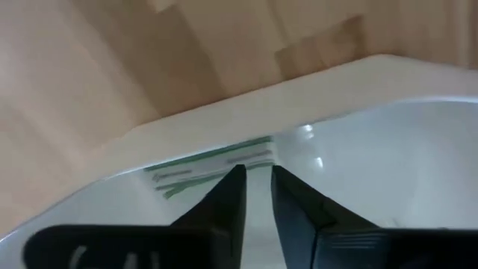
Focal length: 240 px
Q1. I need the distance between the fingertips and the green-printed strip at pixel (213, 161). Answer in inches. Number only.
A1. 1.7

